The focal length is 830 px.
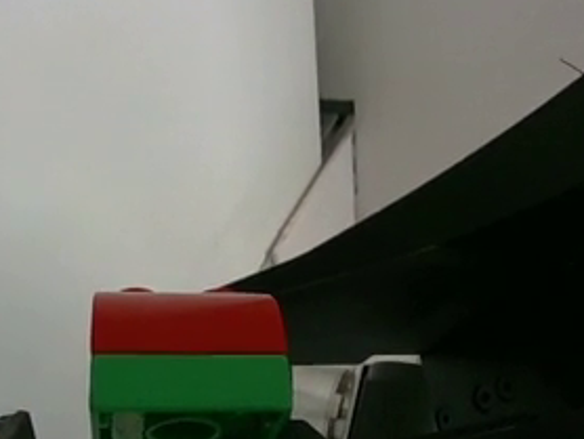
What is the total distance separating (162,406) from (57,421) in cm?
26.0

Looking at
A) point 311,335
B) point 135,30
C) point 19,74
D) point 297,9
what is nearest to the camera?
point 311,335

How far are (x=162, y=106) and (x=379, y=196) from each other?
0.396 meters

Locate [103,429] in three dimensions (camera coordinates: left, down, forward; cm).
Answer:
(3.0, 3.4, 12.9)

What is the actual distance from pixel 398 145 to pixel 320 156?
0.083m

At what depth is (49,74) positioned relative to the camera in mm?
334

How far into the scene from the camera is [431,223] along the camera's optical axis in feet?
0.550

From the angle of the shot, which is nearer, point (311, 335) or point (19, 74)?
point (311, 335)

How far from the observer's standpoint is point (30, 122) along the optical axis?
32.5 cm

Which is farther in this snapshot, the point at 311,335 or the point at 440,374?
the point at 440,374

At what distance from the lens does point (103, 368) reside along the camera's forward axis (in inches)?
4.95

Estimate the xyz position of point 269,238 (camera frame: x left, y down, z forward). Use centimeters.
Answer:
(1.7, 1.4, 61.5)

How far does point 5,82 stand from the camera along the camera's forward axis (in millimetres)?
307

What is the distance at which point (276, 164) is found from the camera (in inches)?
24.15

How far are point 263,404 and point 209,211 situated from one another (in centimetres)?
38.2

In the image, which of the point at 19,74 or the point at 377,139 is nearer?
the point at 19,74

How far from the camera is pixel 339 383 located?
20.29 inches

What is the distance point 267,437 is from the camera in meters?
0.137

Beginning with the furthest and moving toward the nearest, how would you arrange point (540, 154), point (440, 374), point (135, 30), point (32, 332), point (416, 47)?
point (416, 47)
point (135, 30)
point (32, 332)
point (440, 374)
point (540, 154)

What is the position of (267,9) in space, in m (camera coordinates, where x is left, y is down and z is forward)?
(0.017, -0.137, 0.565)

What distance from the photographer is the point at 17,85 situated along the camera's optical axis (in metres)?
0.316

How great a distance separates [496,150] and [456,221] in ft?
0.052

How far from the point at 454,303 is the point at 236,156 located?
362 mm
